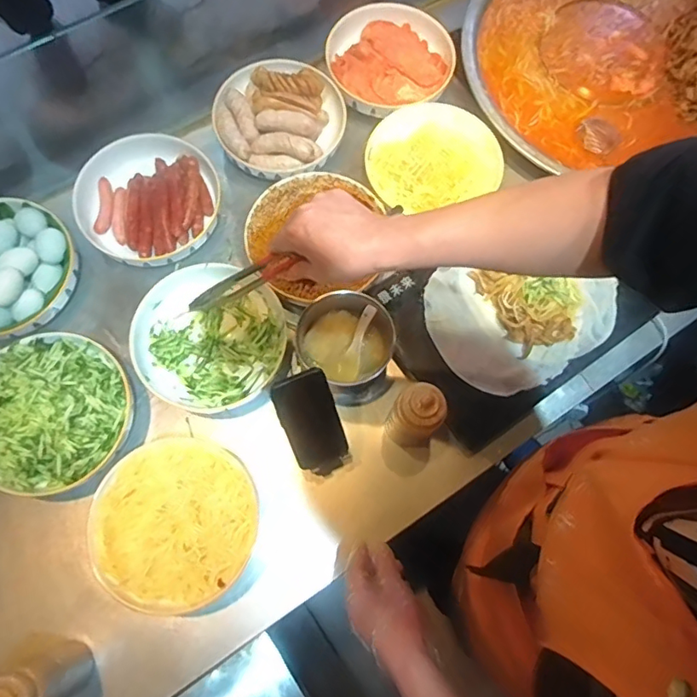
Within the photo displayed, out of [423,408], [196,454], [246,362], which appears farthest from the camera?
[246,362]

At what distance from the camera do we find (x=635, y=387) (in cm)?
152.8

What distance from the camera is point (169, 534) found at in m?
0.708

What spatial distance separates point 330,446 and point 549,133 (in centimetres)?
66.0

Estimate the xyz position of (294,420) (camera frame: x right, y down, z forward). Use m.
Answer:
(-0.070, 0.094, 0.703)

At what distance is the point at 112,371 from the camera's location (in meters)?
0.791

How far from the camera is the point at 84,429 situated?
730mm

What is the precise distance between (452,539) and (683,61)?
1091 mm

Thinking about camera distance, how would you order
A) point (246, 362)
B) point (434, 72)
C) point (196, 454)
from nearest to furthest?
1. point (196, 454)
2. point (246, 362)
3. point (434, 72)

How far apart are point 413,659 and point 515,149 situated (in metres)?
0.786

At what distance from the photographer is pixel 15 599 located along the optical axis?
0.729 m

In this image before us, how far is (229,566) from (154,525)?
0.111 m

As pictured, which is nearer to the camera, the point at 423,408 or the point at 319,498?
the point at 423,408

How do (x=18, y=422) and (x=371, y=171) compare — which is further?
(x=371, y=171)

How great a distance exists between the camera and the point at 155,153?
2.954 feet

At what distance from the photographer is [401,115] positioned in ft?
3.059

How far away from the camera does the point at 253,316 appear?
33.66 inches

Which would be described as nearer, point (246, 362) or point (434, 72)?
point (246, 362)

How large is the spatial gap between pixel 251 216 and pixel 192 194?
0.107m

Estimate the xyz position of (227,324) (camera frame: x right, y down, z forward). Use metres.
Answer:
(-0.192, -0.038, 0.854)

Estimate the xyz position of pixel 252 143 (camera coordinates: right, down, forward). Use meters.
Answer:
(-0.157, -0.336, 0.886)

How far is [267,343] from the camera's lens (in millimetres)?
838

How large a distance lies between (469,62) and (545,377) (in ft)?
1.884
